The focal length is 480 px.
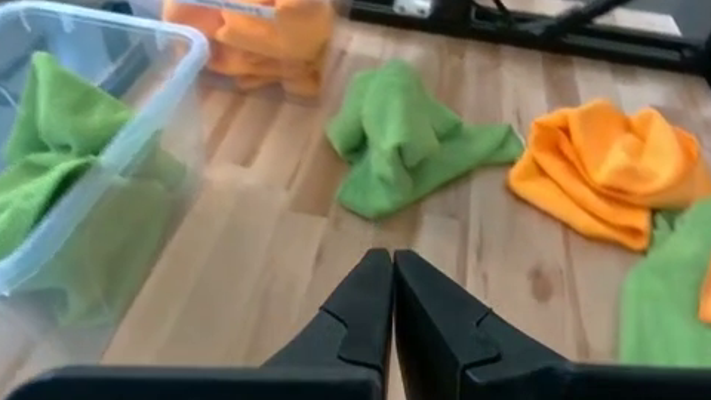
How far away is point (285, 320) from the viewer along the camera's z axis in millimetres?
381

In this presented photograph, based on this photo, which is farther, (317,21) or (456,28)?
(456,28)

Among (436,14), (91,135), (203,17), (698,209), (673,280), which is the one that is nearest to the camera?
(91,135)

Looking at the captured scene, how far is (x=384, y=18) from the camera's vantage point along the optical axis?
70.0 cm

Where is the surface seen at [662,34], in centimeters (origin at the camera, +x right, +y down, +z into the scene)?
(44.9, -24.1, 69.4)

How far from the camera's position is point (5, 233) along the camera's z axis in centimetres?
26.1

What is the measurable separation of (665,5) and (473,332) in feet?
11.41

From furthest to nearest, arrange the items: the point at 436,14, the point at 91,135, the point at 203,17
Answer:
the point at 436,14 → the point at 203,17 → the point at 91,135

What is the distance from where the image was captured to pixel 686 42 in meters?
0.68

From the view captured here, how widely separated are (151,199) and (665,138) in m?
0.50

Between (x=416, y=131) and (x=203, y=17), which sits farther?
(x=203, y=17)

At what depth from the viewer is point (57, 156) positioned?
0.34 metres

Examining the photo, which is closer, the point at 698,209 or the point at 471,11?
the point at 698,209

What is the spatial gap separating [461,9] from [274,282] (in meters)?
0.48

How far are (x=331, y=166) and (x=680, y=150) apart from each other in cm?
34.9

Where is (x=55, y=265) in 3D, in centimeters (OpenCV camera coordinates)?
(-17.0, 3.7, 26.9)

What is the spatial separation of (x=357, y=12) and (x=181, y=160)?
41.1cm

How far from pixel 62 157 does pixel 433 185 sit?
319 mm

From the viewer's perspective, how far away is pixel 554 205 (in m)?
0.47

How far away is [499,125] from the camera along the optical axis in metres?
0.54

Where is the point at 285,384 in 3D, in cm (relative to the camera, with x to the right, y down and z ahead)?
(-0.5, 1.3, 3.5)

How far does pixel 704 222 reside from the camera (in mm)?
410

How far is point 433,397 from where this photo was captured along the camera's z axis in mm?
73
